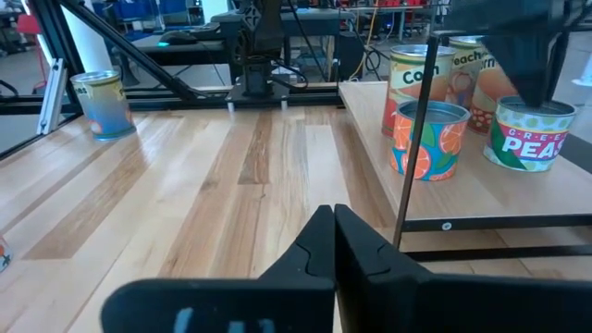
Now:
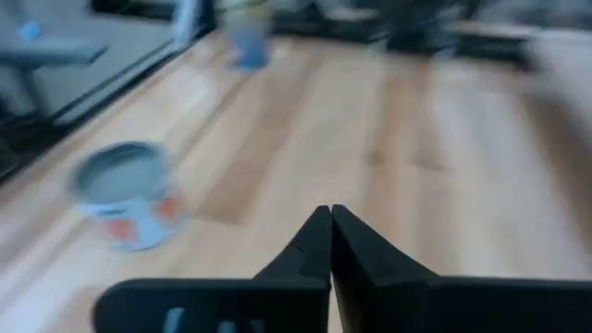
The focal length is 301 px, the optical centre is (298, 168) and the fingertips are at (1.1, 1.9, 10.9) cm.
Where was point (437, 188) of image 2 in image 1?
[253, 197]
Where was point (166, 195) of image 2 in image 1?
out of view
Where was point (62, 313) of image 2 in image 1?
out of view
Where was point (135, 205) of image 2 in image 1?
out of view
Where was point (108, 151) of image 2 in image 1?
out of view
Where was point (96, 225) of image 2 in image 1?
out of view
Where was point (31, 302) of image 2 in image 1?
out of view
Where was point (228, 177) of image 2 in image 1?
[62, 224]
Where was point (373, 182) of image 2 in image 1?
[203, 203]
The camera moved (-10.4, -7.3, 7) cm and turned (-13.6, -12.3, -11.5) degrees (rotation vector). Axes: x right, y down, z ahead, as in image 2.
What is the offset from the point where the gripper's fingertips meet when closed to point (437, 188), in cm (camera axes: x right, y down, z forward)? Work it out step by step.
Same point in image 1: (253, 197)
Lens distortion: small
With the camera's turn undone = (253, 197) rotated by (13.6, 12.3, 11.5) degrees = (320, 122)
Disparity in x = 320 - 437 = -117 px
Pixels from centre = 320 - 298 = 22 px
Depth = (focal length * move right - pixels from centre * move ahead) / disparity = (301 * (-10.4) - 22 * 7) / (-117) = (-3130.4 - 154) / (-117) = -3284.4 / (-117) = 28.1 cm
Right of the camera = (x - centre x) * depth / focal length = (437 - 298) * 28.1 / 301 = 13.0 cm
Down from the camera = (y - centre y) * depth / focal length = (188 - 168) * 28.1 / 301 = 1.9 cm
Offset = (right, down, depth) - fingertips = (13.0, 1.9, 28.1) - (1.1, 1.9, 10.9) = (11.9, 0.0, 17.2) cm
Between the fingers? no
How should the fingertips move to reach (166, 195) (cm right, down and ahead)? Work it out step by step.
Same point in image 1: out of view, so can't triangulate
Depth ~ 22.9 cm
Right of the camera ~ -10.2 cm
Down from the camera ~ 2.1 cm
Offset = (right, down, depth) - fingertips = (-10.2, 2.1, 22.9) - (1.1, 1.9, 10.9) = (-11.3, 0.2, 12.0) cm
Between the fingers? no
